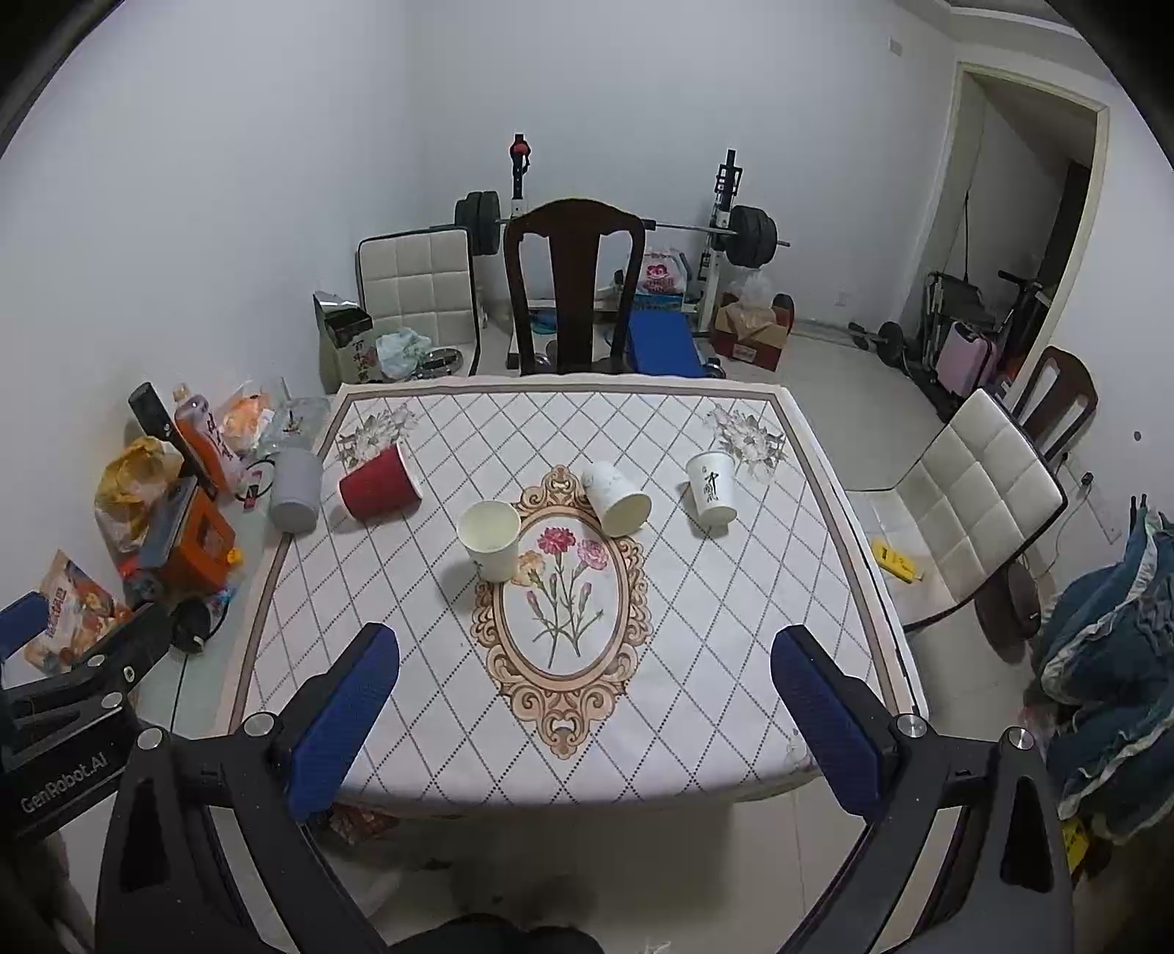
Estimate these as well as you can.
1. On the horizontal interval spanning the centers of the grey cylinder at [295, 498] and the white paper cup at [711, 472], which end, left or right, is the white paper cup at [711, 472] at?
Right
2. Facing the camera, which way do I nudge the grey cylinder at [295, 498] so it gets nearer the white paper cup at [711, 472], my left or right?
Left
